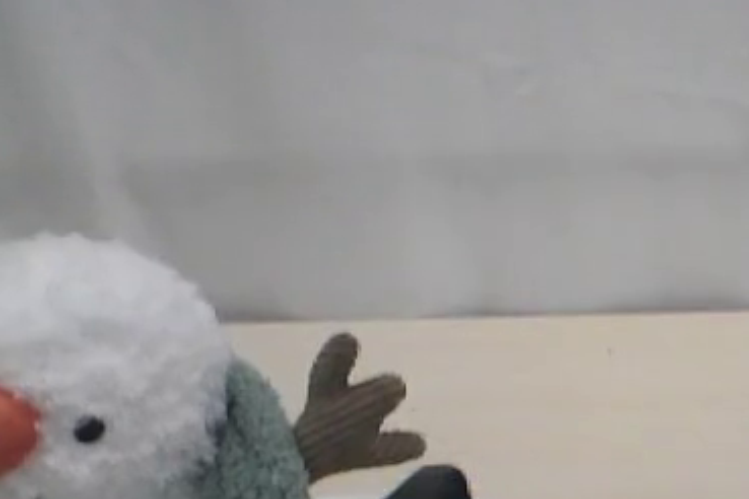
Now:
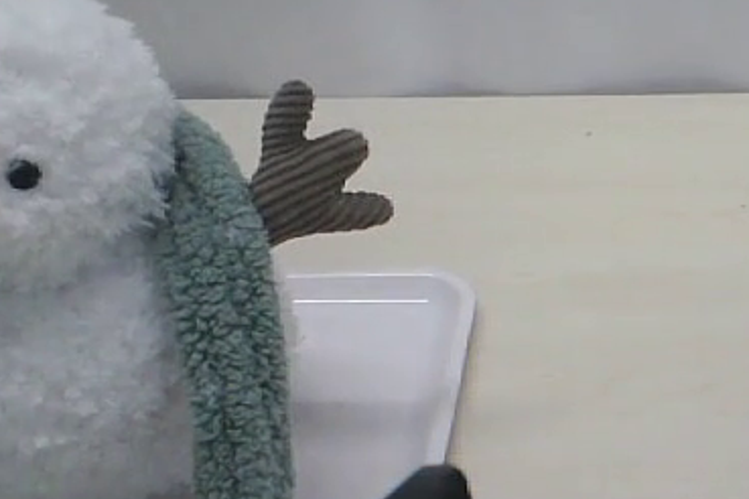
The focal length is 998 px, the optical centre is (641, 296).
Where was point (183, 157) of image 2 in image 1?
[234, 403]
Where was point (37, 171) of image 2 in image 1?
[102, 426]
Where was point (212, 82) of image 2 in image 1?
[255, 306]
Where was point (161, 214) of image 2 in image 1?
[210, 458]
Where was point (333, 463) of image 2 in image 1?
out of view
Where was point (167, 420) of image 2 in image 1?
out of view
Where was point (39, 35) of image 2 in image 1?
[116, 301]
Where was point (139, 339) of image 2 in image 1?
out of view
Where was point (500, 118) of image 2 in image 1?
[525, 338]
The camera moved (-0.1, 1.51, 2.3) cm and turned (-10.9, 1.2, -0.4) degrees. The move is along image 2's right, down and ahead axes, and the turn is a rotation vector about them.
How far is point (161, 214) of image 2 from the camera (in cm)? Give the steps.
Match in image 1: (210, 458)
Lens distortion: small
Without the rotation = (210, 458) rotated by (10.9, -1.2, 0.4) degrees = (190, 264)
Disparity in y = 264 − 214 = 50 px
Pixels from centre = 264 − 296 = -32 px
Depth = (focal length × move down − pixels from centre × move ahead) / disparity = (998 × 1.51 − (-32) × 2.3) / 50 = (1506.98 − (-73.6)) / 50 = 1580.58 / 50 = 31.6 cm
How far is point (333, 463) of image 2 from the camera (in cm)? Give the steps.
Match in image 1: out of view, so can't triangulate
Depth by eye ≈ 39.5 cm
